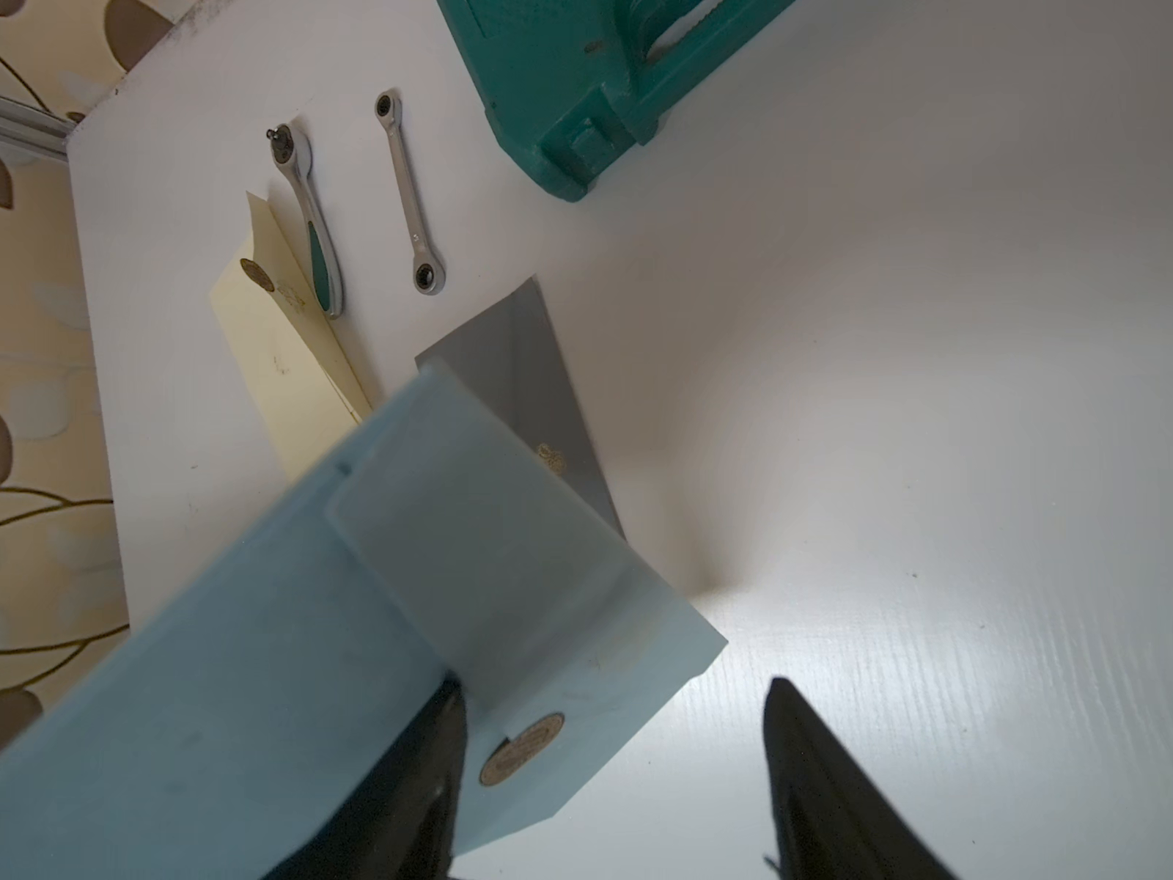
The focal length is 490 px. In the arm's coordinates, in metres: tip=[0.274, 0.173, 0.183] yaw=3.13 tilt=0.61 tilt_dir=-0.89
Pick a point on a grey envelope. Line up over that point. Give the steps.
Grey envelope: at (526, 365)
Spot straight below the gripper: (751, 534)
Error right in the picture ~ -0.140 m
Error up in the picture ~ 0.087 m
Picture right, in the arm's axes = (cos(yaw), sin(yaw)) = (cos(3.13), sin(3.13)) = (-1.000, 0.012)
Picture up, in the arm's axes = (-sin(yaw), cos(yaw)) = (-0.012, -1.000)
Move = error right * picture right + error up * picture up = -0.140 * (-1.000, 0.012) + 0.087 * (-0.012, -1.000) = (0.139, -0.089) m
New position = tip + move = (0.274, 0.173) + (0.139, -0.089) = (0.413, 0.084) m
Distance to move = sqrt(0.139**2 + (-0.089)**2) = 0.165 m
Lined up already (within 0.02 m)? 0.165 >= 0.02, so no
